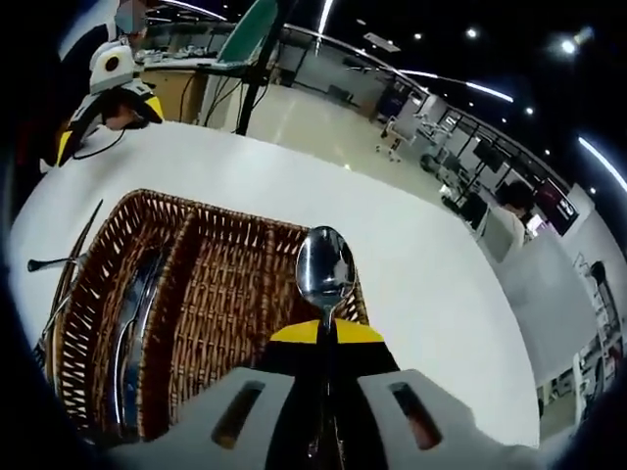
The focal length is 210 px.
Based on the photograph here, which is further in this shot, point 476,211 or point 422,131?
point 422,131

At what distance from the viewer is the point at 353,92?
14.835ft

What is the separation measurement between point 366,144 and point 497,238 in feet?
10.334

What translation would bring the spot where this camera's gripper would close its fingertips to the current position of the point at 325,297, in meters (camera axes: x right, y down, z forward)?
(-0.010, -0.014, -0.010)

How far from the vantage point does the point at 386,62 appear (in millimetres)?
3943

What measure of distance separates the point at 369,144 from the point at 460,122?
287.8cm

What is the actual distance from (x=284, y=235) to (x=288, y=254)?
0.100ft

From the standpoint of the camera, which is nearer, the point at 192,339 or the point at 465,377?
the point at 192,339

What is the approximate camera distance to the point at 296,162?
417 millimetres

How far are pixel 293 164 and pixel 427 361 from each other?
1.361 feet

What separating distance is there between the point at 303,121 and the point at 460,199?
3194 millimetres

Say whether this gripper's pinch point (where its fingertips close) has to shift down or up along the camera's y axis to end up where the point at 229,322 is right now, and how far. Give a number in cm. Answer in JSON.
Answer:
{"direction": "down", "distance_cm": 2.6}

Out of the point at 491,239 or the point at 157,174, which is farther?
the point at 491,239

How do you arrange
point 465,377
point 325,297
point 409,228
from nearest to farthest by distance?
point 325,297
point 465,377
point 409,228

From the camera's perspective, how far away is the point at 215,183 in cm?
27.9

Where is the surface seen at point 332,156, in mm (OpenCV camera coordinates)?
(117, -942, 2619)

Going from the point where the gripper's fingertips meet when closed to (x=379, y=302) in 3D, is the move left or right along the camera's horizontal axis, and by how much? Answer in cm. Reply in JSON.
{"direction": "right", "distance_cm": 5.9}

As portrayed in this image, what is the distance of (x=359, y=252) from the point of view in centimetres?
29.7

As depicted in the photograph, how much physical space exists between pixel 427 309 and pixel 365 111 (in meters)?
5.620

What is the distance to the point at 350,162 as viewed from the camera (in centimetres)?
273.0

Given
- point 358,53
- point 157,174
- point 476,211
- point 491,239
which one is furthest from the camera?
point 358,53

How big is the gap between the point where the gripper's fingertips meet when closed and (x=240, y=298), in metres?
0.099

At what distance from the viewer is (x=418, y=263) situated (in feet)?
1.110

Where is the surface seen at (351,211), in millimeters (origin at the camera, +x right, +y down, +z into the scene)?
(48, -28, 363)

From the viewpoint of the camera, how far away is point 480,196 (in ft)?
10.301

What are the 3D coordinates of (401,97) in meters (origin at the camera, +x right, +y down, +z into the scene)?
(2.068, -3.485, 4.472)

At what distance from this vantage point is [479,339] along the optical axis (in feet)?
0.840
